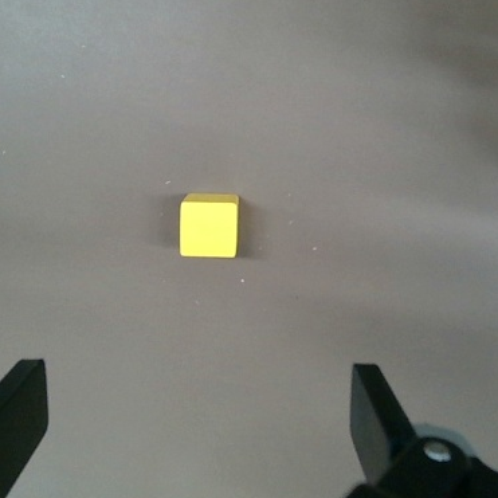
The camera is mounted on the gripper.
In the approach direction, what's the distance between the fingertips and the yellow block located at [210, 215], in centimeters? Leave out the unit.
29
